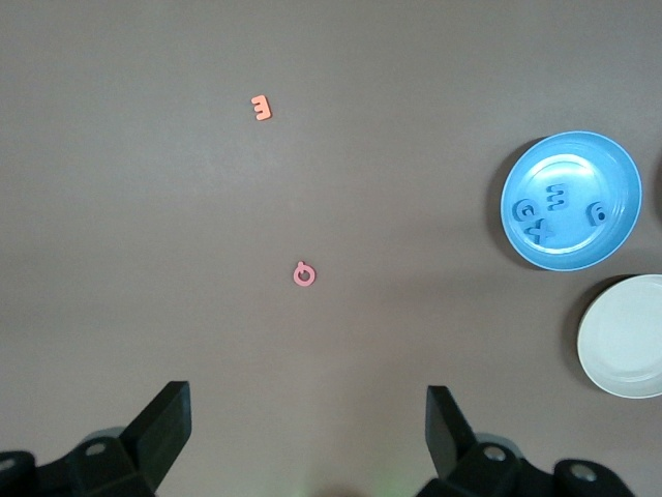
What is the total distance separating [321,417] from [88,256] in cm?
45.4

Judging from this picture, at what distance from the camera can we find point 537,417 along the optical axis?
65.8cm

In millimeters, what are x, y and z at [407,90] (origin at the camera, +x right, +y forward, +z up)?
(104, 570, 231)

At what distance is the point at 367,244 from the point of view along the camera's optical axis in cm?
61.2

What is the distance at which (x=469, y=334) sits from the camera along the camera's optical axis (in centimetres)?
63.4

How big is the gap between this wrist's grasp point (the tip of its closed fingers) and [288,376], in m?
0.513

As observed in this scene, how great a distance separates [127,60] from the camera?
1.869ft

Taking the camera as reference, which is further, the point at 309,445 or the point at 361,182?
the point at 309,445

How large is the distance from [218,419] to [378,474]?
0.287 meters

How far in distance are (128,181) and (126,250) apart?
0.106 meters

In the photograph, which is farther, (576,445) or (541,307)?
(576,445)

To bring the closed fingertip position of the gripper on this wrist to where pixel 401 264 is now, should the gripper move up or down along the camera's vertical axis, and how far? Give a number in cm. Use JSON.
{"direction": "up", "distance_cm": 4.4}

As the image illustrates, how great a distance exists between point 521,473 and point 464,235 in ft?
1.752

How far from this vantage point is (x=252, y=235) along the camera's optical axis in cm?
61.3

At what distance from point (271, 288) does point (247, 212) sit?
0.122 metres

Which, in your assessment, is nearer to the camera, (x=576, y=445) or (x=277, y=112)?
(x=277, y=112)

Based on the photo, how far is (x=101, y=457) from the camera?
0.340 feet

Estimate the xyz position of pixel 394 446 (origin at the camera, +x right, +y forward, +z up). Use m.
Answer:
(0.102, 0.672, -0.326)

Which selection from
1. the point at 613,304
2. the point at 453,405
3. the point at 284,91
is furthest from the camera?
the point at 613,304

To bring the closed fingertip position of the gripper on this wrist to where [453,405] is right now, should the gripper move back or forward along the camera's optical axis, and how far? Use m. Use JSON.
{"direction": "back", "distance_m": 0.031}

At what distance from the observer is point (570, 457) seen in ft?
2.198

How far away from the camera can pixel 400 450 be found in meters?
0.673

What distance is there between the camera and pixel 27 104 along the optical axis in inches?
22.99

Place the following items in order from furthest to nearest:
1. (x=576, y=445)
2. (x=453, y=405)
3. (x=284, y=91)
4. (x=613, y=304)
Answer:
(x=576, y=445) > (x=613, y=304) > (x=284, y=91) > (x=453, y=405)

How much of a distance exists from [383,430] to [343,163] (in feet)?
1.443

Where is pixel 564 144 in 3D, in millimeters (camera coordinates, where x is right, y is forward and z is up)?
(329, 569, 155)

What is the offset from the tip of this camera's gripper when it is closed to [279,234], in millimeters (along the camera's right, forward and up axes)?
(-72, 447, 90)
